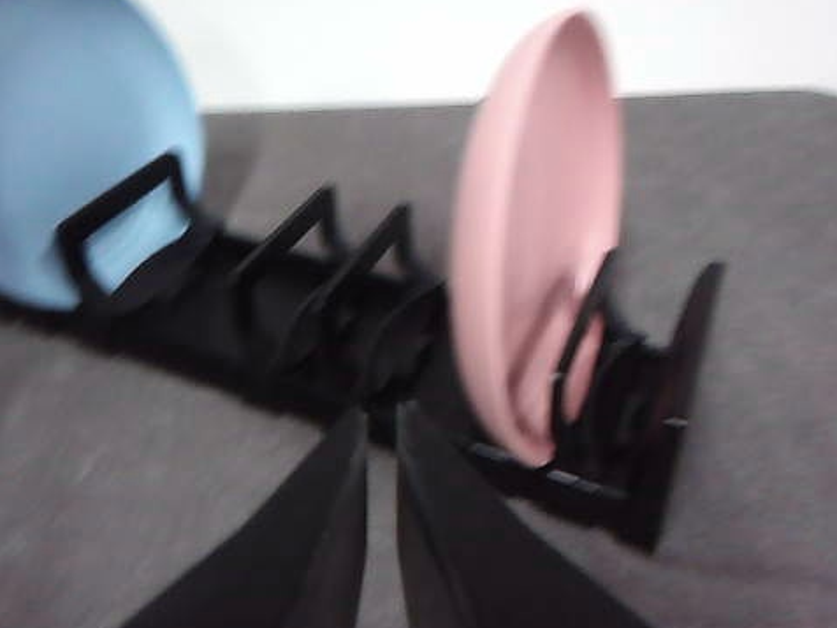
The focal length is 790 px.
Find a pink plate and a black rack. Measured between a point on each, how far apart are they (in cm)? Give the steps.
Pink plate: pixel (537, 210), depth ≈ 40.7 cm
Black rack: pixel (322, 333), depth ≈ 38.8 cm
Gap in the image plane ≈ 12.5 cm
Depth gap = 40.7 - 38.8 = 1.9 cm
Total distance = √(gap in the image plane² + depth gap²) = √(12.5² + 1.9²) = 12.6 cm
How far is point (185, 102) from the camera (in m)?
0.541
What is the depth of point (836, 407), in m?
0.420
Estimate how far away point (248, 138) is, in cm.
69.5
